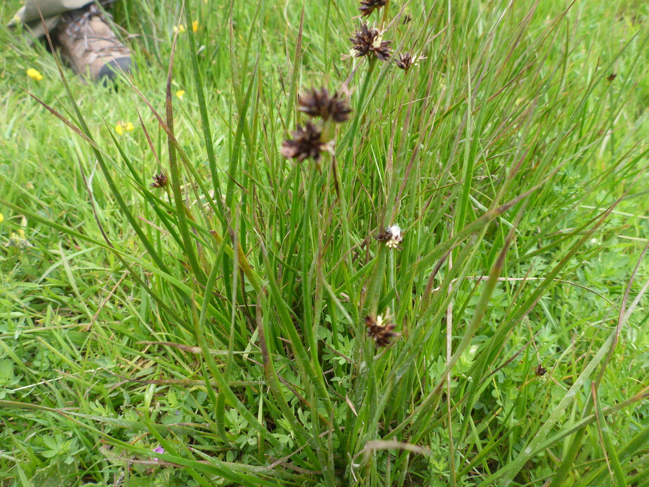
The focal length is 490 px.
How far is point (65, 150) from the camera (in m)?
0.657
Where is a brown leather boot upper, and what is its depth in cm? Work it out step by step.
Location: (92, 45)
Opposite edges: (64, 14), (127, 73)
Size in the image = sqrt((127 - 64)^2 + (73 - 14)^2) = 86 px
Physical size: about 18.1 cm
Depth = focal length * physical size / size in the image = 490 * 18.1 / 86 = 103.1 cm
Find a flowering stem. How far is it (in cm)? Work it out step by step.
Location: (307, 264)
Opposite edges: (309, 165), (315, 366)
Size in the image = sqrt((315 - 309)^2 + (366 - 165)^2) = 201 px
Physical size: about 9.7 cm
Depth = focal length * physical size / size in the image = 490 * 9.7 / 201 = 23.6 cm
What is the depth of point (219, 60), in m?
0.886
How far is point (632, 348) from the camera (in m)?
0.435
